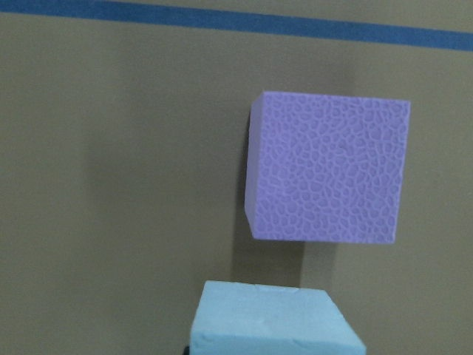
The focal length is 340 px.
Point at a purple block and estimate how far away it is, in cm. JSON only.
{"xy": [329, 177], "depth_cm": 14.0}
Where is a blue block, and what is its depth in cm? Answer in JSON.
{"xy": [270, 321], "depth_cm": 12.7}
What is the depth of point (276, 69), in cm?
19.1
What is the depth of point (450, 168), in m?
0.205
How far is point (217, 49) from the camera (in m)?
0.188
